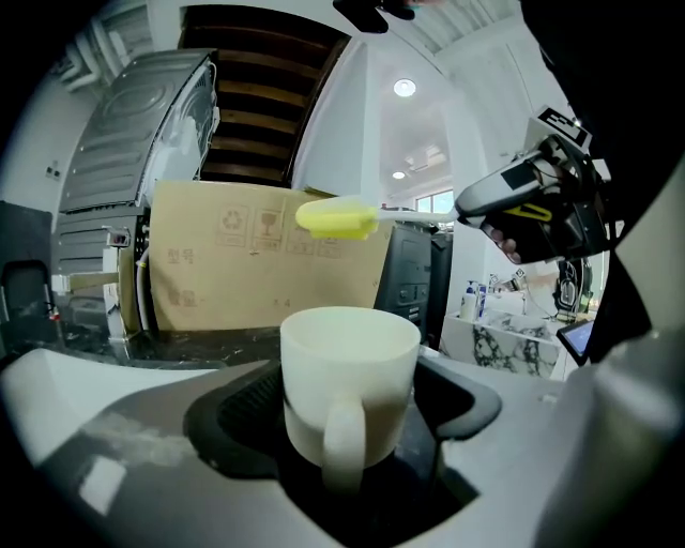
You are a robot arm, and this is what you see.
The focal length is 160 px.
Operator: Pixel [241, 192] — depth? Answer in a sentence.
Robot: It's 22.3 cm away.
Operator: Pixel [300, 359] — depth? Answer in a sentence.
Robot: It's 7.6 cm away.
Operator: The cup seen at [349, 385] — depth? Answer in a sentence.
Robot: It's 6.8 cm away.
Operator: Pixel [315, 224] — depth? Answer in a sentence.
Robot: It's 16.9 cm away.
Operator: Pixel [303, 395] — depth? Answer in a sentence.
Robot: It's 7.5 cm away.
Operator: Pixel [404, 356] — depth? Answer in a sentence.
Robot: It's 7.8 cm away.
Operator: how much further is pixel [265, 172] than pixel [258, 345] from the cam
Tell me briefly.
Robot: Roughly 130.0 cm.
